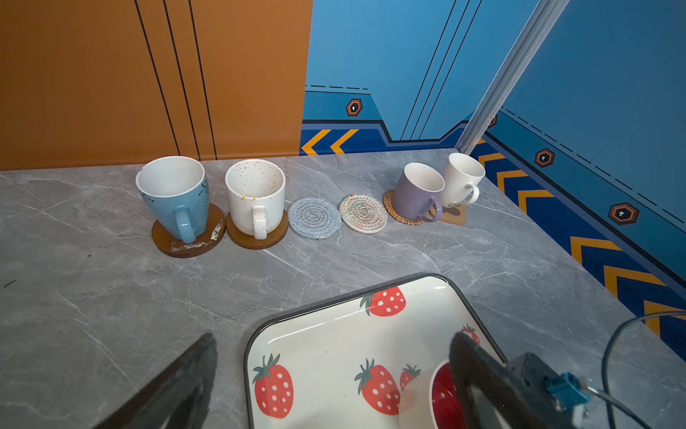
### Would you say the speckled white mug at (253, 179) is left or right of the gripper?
Left.

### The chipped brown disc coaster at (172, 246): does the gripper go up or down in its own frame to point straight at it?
Down.

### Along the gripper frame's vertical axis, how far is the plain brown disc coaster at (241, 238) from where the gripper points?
Down 0.137 m.

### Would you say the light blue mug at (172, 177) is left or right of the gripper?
Left.

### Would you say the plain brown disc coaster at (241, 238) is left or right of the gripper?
Left.

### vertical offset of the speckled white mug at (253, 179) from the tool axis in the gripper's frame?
Down 0.056 m.

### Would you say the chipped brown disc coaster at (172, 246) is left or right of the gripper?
Left.

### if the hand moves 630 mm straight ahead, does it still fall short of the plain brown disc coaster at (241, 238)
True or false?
False.

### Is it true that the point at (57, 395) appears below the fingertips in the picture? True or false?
True.

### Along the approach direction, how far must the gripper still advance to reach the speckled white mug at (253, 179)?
About 0.339 m.

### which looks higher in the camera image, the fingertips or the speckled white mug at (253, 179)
The speckled white mug at (253, 179).

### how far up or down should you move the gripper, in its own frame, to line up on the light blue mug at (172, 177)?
Down 0.035 m.

